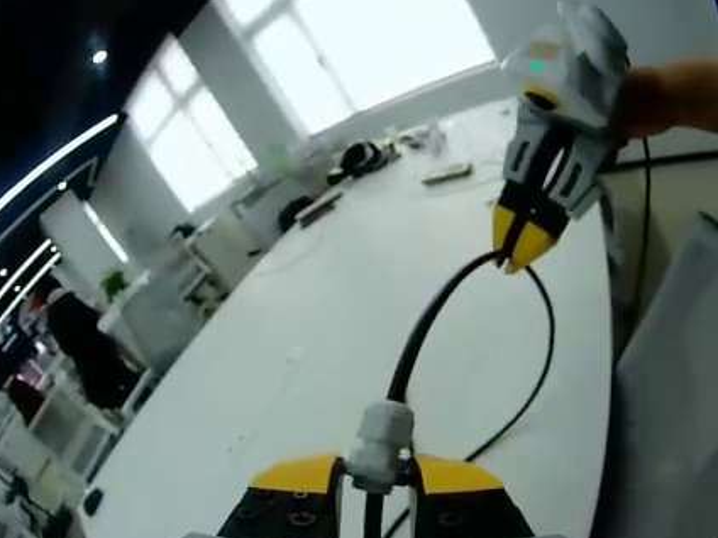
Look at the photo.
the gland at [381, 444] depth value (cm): 10.9
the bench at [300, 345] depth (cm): 74.7
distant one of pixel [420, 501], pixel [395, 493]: pixel [395, 493]
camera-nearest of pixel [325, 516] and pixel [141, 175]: pixel [325, 516]
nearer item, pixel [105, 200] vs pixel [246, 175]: pixel [246, 175]
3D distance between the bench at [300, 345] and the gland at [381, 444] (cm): 65.9
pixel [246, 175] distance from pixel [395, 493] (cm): 322.2
